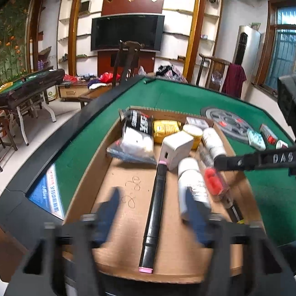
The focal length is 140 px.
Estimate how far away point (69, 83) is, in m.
1.425
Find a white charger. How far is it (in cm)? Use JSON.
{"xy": [176, 149], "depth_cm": 18.5}
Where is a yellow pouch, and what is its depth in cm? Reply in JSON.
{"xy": [165, 129], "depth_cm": 24.9}
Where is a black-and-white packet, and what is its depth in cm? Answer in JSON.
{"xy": [138, 134], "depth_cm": 20.5}
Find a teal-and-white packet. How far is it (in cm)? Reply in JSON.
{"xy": [255, 137], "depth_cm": 32.0}
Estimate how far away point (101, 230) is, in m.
0.070
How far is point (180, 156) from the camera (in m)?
0.205
